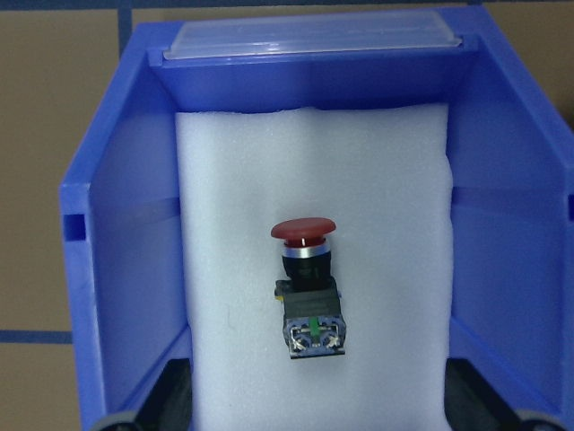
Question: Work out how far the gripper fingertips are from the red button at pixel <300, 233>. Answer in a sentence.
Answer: The red button at pixel <300, 233> lies roughly 3.4 in from the fingertips.

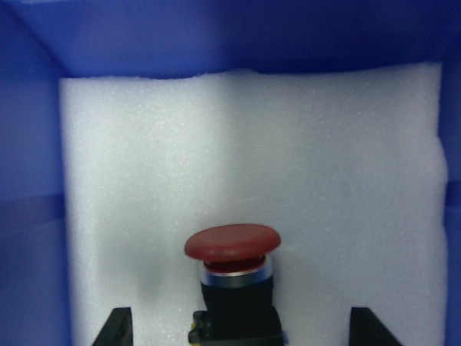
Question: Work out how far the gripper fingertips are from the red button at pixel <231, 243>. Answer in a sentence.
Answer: The red button at pixel <231, 243> lies roughly 1.8 in from the fingertips.

